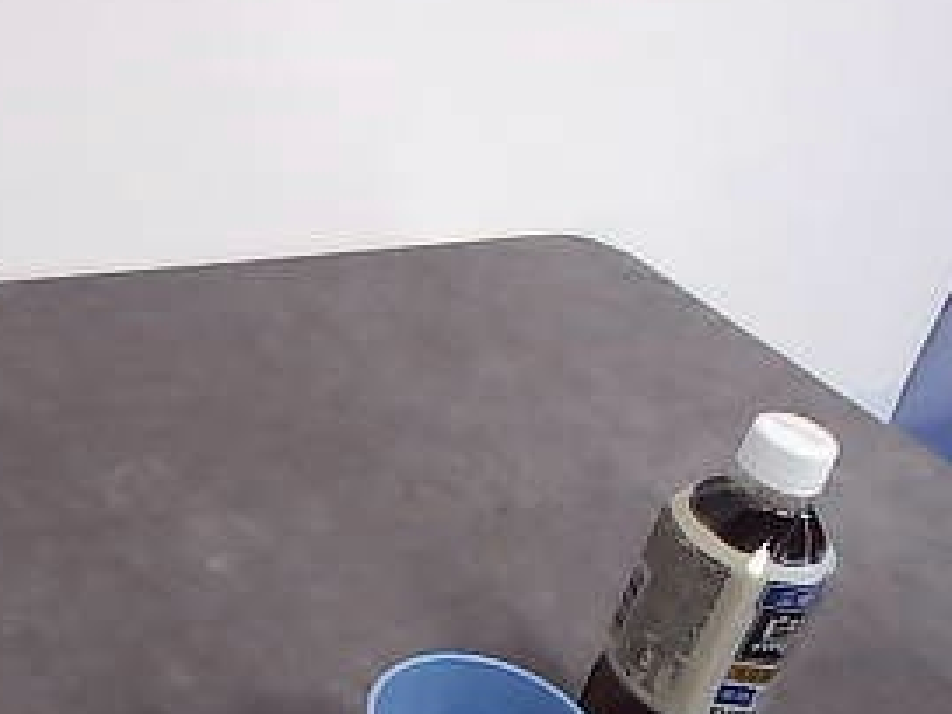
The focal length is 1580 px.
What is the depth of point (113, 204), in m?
0.969
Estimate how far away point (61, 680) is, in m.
0.669
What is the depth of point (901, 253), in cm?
158.1
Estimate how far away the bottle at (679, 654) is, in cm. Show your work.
Physical size: about 5.9 cm
Opposite edges: (614, 623), (765, 696)
Size in the image = sqrt((765 - 614)^2 + (696 - 623)^2) = 168 px
Distance = focal length * physical size / size in the image = 1580 * 5.9 / 168 = 55.5 cm
